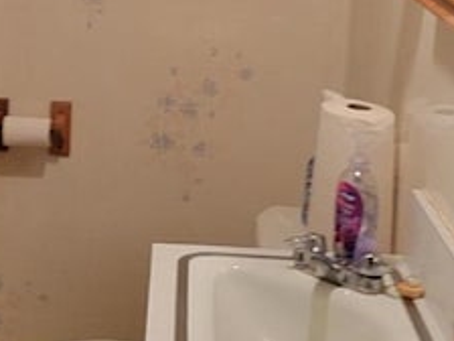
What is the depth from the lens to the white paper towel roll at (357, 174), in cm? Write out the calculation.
Edges: (358, 99), (347, 258)
Real span across the line of sight ≈ 28.6 cm
Apparent span = √((358 - 347)² + (258 - 99)²) = 159 px
Focal length ≈ 1160 px
Distance = focal length · real span / apparent span = 1160 · 28.6 / 159 = 208.7 cm
